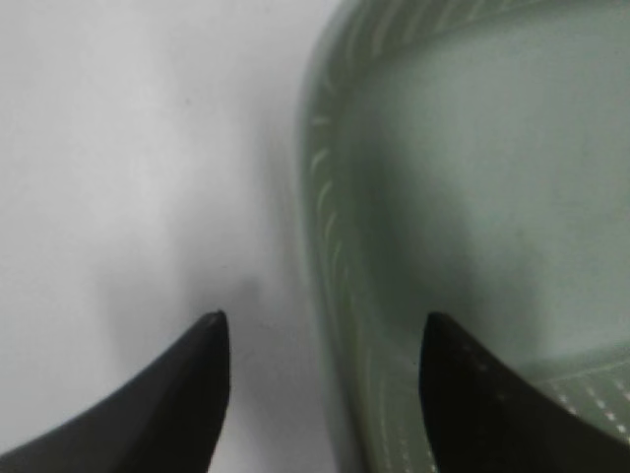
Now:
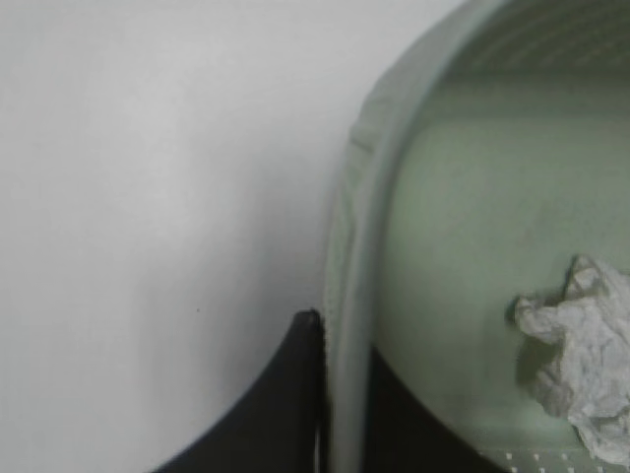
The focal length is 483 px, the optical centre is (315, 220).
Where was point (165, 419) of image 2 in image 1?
out of view
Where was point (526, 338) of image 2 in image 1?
out of view
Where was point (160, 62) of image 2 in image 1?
[62, 264]
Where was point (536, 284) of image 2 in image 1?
out of view
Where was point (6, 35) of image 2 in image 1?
out of view
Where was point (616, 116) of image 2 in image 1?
out of view
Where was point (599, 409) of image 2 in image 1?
out of view
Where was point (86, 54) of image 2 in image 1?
out of view
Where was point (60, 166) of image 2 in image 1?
out of view
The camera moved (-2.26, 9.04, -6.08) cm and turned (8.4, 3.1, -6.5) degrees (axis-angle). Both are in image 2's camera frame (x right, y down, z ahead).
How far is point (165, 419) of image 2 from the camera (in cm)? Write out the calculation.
Match in image 1: out of view, so can't triangulate
Depth ~ 22.0 cm
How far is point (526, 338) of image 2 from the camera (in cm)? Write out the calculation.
Match in image 1: out of view, so can't triangulate
Depth ~ 20.2 cm
